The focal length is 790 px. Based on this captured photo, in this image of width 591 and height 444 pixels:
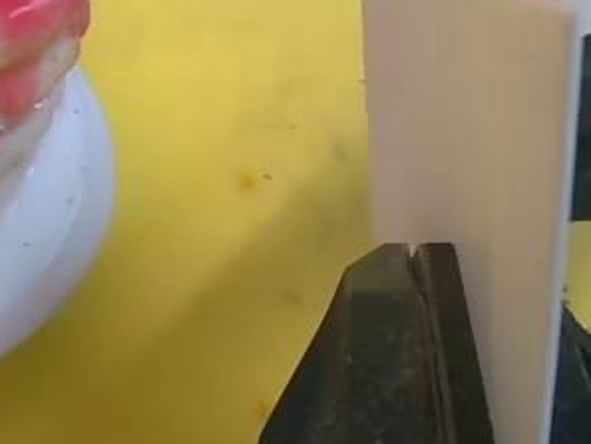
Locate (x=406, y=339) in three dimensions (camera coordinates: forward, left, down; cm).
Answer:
(6.9, -1.0, 1.0)

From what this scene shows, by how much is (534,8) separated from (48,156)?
13.1 cm

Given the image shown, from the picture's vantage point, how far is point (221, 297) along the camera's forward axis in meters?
0.19

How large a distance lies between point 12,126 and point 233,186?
76mm

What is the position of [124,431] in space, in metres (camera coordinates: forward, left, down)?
(0.155, 0.032, 0.040)

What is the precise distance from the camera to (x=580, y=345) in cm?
6.9

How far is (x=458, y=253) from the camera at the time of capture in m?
0.08

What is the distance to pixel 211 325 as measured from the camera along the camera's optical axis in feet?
0.59

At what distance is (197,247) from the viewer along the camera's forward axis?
0.628 feet

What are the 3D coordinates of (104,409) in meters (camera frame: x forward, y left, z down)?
(0.156, 0.036, 0.036)

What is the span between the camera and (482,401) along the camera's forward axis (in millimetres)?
63

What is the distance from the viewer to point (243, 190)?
0.691ft

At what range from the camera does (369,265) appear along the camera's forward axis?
90mm

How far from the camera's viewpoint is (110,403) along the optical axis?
0.515ft
